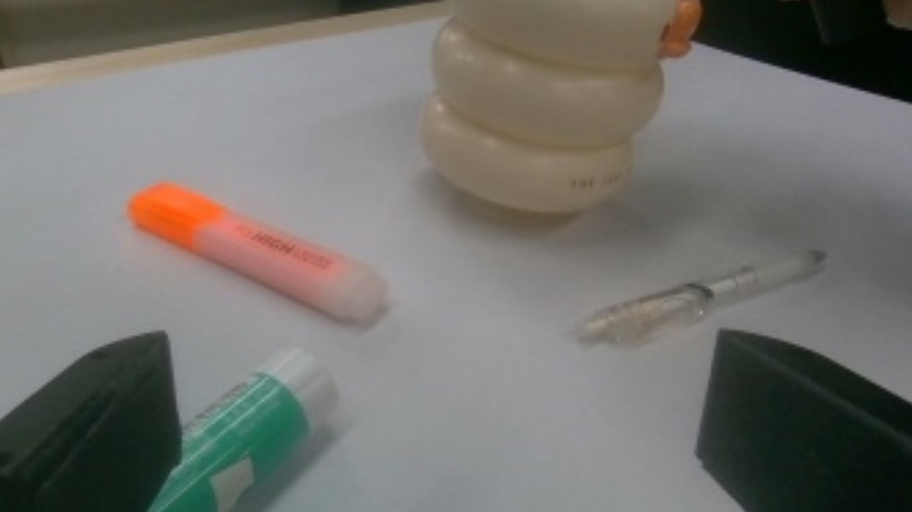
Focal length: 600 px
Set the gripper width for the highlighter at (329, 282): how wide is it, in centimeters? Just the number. 2.2
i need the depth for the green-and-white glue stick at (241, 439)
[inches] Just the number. 6.2
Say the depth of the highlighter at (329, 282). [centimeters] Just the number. 22.5
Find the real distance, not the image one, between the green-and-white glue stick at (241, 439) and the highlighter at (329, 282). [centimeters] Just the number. 8.3
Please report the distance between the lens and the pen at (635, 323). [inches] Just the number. 9.3
